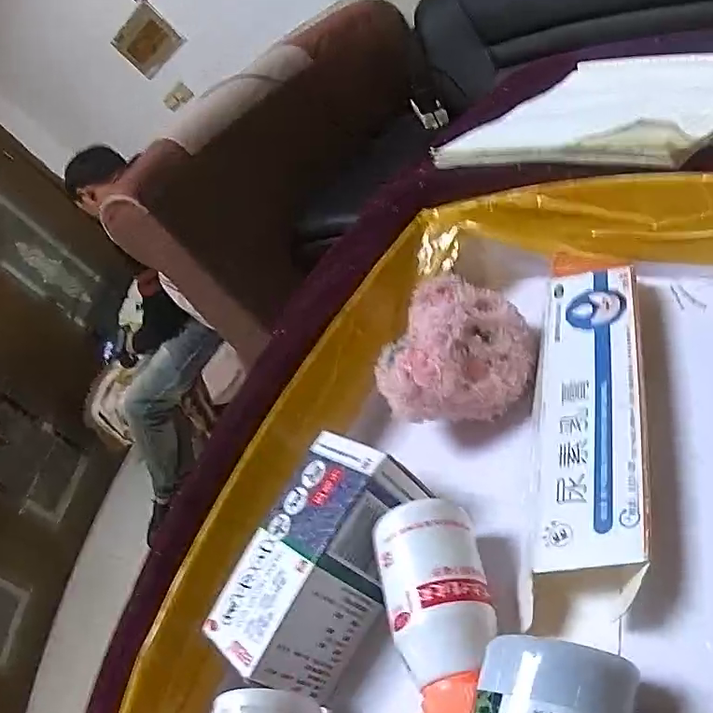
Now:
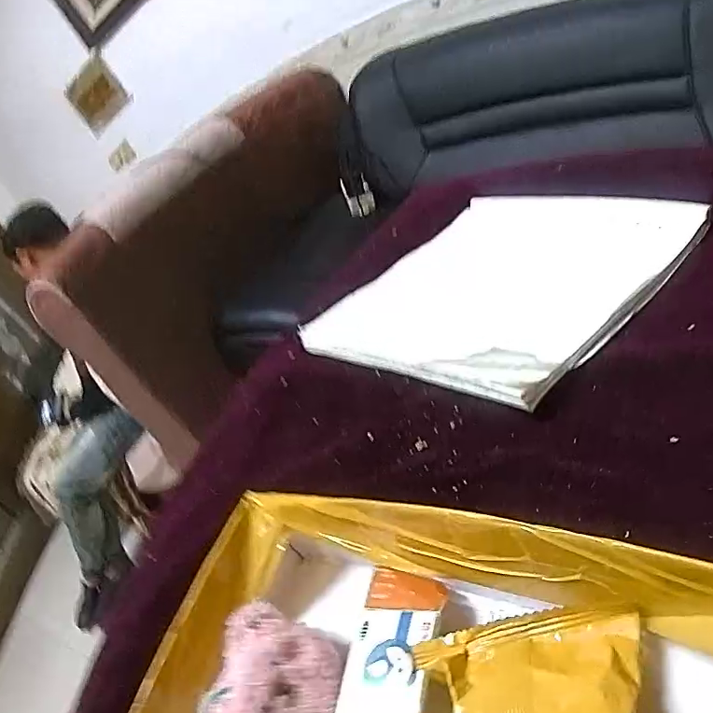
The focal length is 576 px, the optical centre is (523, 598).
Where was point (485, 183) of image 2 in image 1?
[585, 55]
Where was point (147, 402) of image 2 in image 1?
[225, 305]
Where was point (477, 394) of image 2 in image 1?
[624, 163]
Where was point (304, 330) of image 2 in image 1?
[437, 153]
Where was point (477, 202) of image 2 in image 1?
[583, 64]
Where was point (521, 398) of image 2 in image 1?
[668, 158]
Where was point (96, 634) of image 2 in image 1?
hidden
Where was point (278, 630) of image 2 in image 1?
[468, 293]
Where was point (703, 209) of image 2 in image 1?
out of view
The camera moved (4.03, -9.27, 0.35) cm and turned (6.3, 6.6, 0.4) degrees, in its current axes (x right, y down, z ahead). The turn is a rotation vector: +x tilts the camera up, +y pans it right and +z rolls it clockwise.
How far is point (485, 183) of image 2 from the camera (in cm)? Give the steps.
Match in image 1: (585, 55)
Lens distortion: too large to triangulate
Estimated depth ≈ 35.6 cm
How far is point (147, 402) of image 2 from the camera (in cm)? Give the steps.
Match in image 1: (225, 305)
Lens distortion: too large to triangulate
Estimated depth ≈ 95.4 cm
